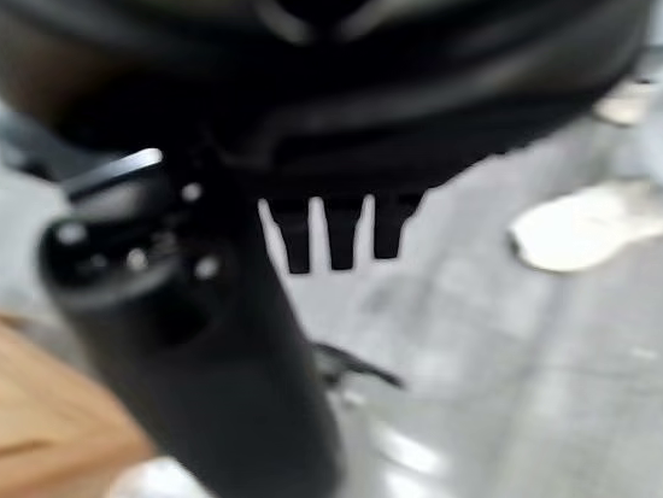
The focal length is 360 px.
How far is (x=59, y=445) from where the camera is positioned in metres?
0.35

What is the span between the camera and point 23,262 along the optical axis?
708 millimetres

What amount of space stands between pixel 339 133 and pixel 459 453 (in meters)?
0.63

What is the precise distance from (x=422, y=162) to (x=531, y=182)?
0.65 metres

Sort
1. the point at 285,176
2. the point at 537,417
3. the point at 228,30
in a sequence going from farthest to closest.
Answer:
the point at 537,417 > the point at 285,176 > the point at 228,30

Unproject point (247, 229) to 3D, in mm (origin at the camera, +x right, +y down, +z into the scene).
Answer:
(-20, -5, 90)

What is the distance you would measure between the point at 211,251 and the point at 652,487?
2.485 ft

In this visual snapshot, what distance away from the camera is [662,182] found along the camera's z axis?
0.60 meters

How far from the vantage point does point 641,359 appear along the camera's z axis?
556 mm

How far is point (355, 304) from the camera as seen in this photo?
620 mm

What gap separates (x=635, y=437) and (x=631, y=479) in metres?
0.06

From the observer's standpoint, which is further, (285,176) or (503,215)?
(503,215)

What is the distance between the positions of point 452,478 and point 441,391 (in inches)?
4.99

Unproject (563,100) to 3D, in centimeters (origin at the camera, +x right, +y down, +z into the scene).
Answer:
(3.9, -2.5, 6.1)

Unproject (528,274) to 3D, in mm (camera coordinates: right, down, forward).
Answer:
(327, 42, 598)

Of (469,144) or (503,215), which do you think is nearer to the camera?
(469,144)

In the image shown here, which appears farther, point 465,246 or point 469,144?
point 465,246

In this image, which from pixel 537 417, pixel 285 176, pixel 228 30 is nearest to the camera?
pixel 228 30

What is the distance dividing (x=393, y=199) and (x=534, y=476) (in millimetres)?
637

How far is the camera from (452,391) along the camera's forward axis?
0.57 metres

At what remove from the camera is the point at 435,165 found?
7.2 cm

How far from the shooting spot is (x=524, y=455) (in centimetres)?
54.6

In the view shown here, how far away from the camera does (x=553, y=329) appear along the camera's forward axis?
1.896ft
